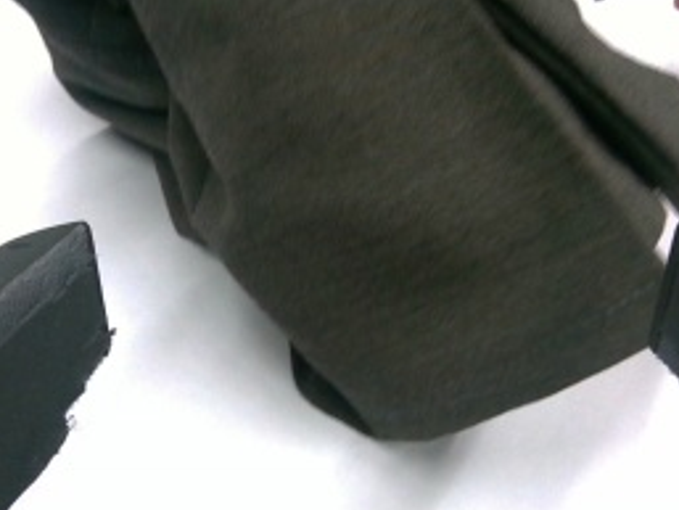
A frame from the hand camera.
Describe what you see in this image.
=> A dark, brownish-grey piece of fabric lies on a plain white surface, with some folds and creases in it. Black gripper fingers show at the left and right edges, and the one on the left has a ragged edge.
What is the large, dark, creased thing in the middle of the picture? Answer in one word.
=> Cloth
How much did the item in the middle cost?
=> The photo doesn't show what it cost.
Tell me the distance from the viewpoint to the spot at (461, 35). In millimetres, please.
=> Roughly 119 mm from the viewpoint.
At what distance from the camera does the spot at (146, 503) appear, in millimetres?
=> It's roughly 143 mm from the lens.
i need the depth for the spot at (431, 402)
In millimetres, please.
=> The camera is 137 mm from the spot at (431, 402).
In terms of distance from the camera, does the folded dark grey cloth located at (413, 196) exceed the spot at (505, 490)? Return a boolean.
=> False
